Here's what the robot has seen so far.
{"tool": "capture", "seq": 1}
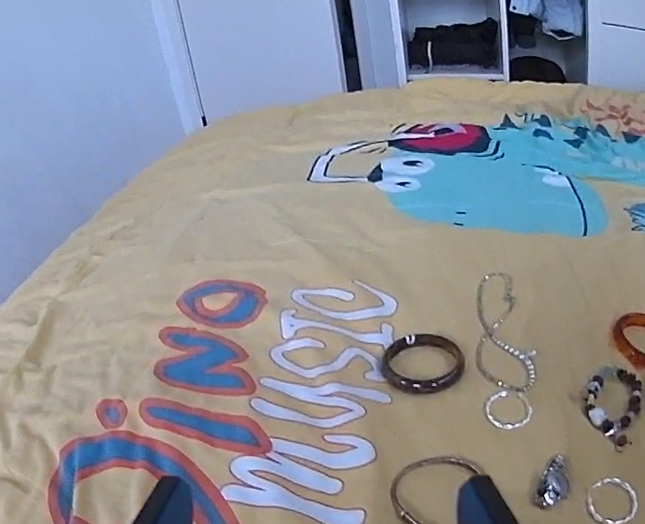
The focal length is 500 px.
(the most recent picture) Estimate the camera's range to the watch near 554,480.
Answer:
30.5 cm
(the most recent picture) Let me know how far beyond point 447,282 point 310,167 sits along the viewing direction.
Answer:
35.5 cm
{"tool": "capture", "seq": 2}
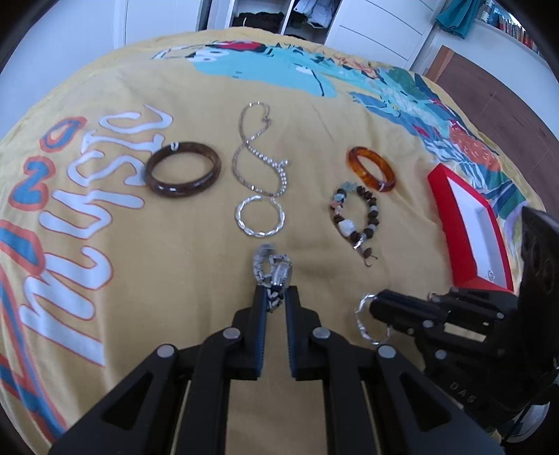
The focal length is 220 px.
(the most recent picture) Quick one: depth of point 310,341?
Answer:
7.7 cm
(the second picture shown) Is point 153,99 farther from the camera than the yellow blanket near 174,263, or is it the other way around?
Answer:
Point 153,99
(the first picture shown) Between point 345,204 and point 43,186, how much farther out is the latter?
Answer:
87.4 cm
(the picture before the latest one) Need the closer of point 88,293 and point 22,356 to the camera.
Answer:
Point 22,356
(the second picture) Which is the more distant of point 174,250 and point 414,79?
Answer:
Point 414,79
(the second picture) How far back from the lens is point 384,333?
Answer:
14.8 cm
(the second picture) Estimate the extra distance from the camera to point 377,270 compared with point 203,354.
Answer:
11.1 cm
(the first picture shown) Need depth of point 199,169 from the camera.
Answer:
100.5 cm
